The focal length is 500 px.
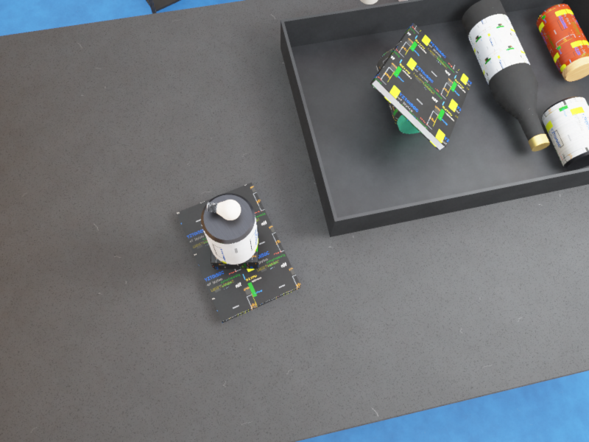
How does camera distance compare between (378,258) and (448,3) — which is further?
(448,3)

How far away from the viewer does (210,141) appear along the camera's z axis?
0.91m

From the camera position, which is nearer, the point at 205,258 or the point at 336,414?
the point at 336,414

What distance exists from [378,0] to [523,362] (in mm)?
742

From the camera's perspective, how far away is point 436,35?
3.293 feet

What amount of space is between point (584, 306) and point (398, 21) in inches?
24.25

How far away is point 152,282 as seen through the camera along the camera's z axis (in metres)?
0.81

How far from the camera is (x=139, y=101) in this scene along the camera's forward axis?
93.1cm

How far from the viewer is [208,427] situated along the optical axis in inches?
29.10

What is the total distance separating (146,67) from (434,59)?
1.746 ft

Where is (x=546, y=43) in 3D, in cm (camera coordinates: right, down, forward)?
(49.1, -34.6, 98.0)

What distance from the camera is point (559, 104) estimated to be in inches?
34.58

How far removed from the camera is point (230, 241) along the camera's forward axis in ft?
2.21

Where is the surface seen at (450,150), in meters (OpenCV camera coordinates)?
(0.282, -0.128, 0.913)

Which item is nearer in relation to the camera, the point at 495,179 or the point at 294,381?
the point at 294,381

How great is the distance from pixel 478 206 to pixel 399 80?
26.3 centimetres

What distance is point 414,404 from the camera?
0.76m
